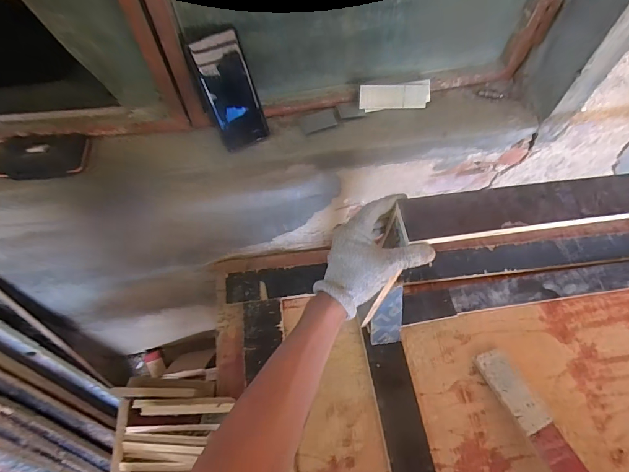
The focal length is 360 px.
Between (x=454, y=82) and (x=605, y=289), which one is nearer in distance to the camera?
(x=454, y=82)

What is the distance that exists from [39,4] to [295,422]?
559mm

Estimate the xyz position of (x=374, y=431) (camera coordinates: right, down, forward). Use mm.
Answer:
(115, 373, 687)

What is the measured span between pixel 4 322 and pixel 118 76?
0.554 meters

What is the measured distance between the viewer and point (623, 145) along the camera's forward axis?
71.2 centimetres

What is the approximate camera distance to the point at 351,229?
1.421 ft

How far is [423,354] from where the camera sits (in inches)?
29.86

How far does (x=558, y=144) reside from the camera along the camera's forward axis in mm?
673

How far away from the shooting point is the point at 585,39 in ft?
1.642

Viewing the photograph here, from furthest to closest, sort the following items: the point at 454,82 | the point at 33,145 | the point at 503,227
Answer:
the point at 454,82
the point at 33,145
the point at 503,227

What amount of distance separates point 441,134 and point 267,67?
12.57 inches

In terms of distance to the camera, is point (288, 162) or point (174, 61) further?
point (288, 162)

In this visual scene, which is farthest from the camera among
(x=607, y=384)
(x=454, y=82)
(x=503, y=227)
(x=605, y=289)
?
(x=605, y=289)

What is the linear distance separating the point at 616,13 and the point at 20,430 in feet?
3.845

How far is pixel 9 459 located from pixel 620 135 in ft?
4.206

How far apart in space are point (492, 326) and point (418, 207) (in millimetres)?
485

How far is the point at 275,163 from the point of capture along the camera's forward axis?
23.04 inches

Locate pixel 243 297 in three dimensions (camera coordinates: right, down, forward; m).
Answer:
(-0.156, 0.134, 0.791)

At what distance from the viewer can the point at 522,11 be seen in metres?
0.557

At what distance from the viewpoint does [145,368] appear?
1.294 m

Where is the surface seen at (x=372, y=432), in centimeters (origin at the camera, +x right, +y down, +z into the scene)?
(11.0, 37.4, 68.7)

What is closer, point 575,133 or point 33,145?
point 33,145

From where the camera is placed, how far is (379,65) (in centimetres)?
58.8
